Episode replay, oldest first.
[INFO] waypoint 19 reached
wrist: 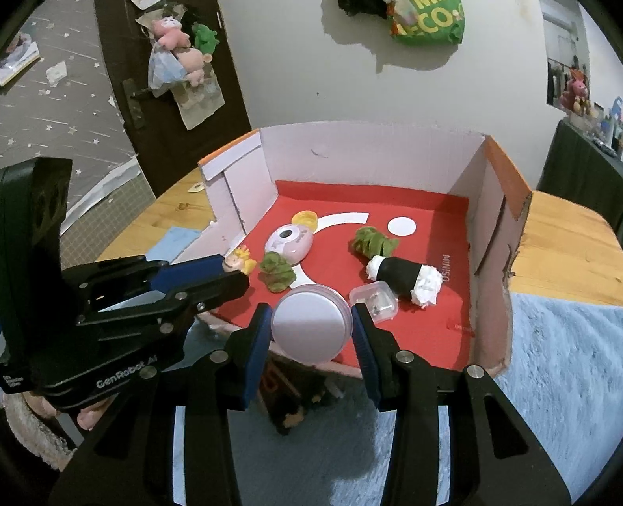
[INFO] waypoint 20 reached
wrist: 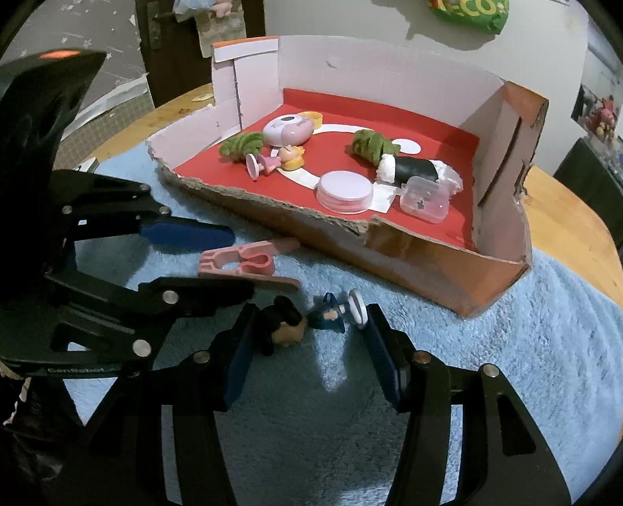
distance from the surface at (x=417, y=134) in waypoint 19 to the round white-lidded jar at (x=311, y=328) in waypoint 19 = 0.22 meters
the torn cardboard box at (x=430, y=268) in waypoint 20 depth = 0.10 meters
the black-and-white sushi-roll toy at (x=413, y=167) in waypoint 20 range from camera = 0.17 meters
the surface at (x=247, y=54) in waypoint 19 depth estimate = 1.07 meters
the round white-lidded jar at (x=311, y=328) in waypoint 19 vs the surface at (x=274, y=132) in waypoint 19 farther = the surface at (x=274, y=132) in waypoint 19
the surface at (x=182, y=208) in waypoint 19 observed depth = 0.42 meters
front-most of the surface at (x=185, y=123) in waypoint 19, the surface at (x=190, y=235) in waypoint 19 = the surface at (x=190, y=235) in waypoint 19
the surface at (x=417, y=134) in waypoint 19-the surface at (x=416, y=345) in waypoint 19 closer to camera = the surface at (x=416, y=345) in waypoint 19
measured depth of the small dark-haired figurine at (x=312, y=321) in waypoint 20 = 0.11 meters
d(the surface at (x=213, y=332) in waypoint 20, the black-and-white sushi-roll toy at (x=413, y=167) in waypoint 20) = 0.18 meters
